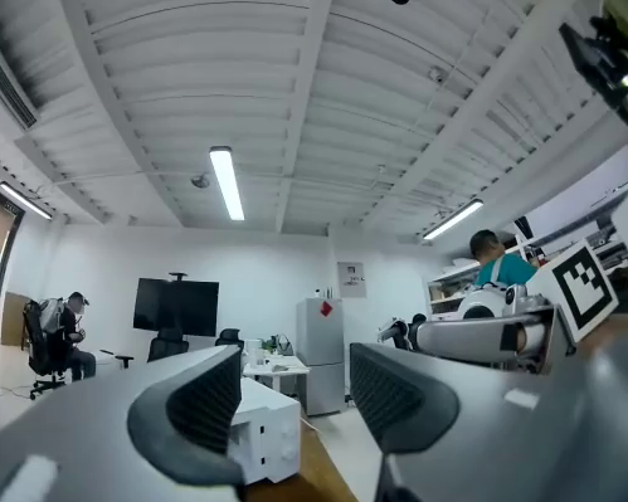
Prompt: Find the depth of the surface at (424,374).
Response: 2 in

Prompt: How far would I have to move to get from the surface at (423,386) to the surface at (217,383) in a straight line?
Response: 3 in

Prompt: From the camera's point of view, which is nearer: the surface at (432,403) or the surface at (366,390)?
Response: The surface at (432,403)

